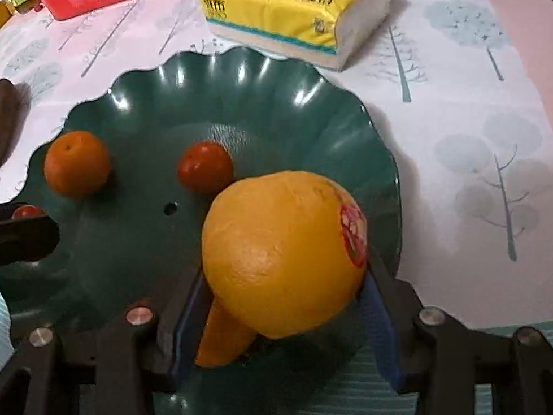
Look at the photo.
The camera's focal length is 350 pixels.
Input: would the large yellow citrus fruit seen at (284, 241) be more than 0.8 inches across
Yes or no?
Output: yes
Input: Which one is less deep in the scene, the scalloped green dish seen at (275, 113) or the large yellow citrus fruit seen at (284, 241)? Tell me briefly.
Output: Closer: the large yellow citrus fruit
